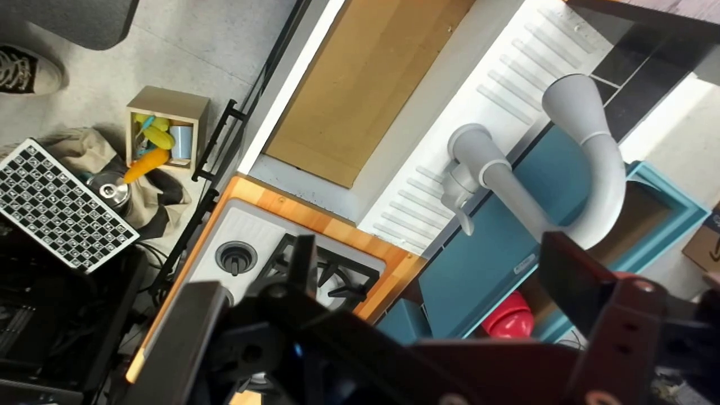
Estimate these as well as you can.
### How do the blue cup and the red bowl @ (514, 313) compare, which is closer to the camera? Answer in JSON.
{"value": "red bowl"}

